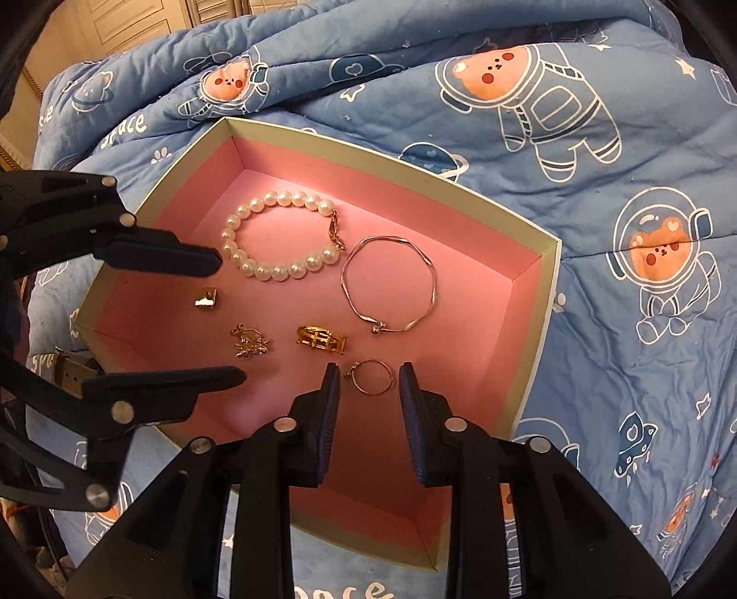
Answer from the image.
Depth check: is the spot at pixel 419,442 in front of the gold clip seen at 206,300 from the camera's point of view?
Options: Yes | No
Yes
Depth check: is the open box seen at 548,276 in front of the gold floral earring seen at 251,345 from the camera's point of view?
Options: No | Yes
Yes
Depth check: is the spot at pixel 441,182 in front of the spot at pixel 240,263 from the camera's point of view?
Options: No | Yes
Yes
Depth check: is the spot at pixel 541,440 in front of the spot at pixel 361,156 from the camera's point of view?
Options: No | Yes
Yes
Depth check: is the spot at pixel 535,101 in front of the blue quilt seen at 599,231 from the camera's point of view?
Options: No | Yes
Yes
